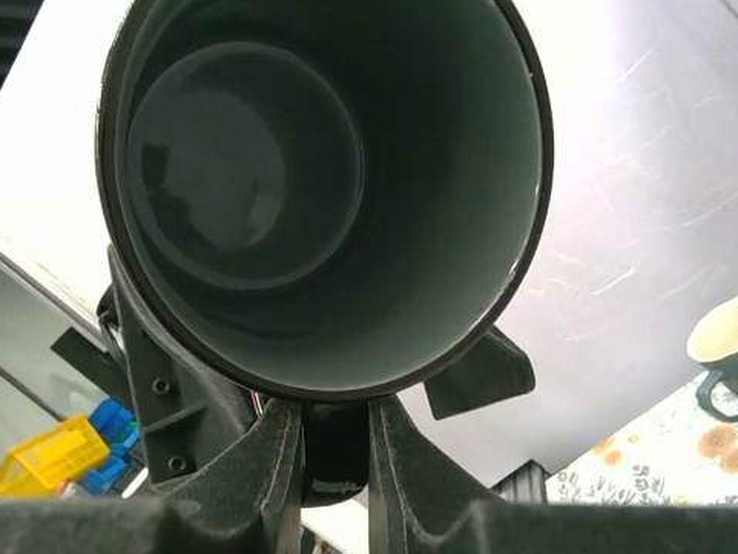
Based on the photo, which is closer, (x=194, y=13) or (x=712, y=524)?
(x=712, y=524)

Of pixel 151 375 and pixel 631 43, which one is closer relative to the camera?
pixel 151 375

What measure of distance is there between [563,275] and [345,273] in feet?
2.170

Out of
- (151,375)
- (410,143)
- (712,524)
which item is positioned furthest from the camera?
(151,375)

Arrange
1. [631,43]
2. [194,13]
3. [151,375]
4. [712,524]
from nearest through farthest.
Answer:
1. [712,524]
2. [194,13]
3. [151,375]
4. [631,43]

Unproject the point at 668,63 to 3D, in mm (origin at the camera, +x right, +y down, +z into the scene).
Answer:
(327, -232, 683)

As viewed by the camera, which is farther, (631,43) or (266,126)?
(631,43)

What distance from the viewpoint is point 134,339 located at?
227mm

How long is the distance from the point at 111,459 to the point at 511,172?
3054mm

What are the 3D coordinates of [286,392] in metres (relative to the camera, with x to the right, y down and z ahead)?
(-0.016, 0.023, 0.118)

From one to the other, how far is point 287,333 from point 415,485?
0.081 m

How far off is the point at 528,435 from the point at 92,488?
2.413 metres

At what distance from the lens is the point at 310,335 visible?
0.154 m

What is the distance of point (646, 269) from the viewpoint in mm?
762

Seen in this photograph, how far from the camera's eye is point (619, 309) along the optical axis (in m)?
0.785

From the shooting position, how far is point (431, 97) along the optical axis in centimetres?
15.4

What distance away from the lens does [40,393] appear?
122.54 inches

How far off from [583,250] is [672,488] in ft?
0.967

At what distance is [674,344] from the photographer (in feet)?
2.578

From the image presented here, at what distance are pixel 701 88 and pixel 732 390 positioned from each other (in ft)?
1.094

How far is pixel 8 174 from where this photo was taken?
2.864 ft

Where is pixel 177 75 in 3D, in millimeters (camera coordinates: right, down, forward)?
(-50, -52, 157)

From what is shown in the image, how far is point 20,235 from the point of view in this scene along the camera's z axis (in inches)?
35.60
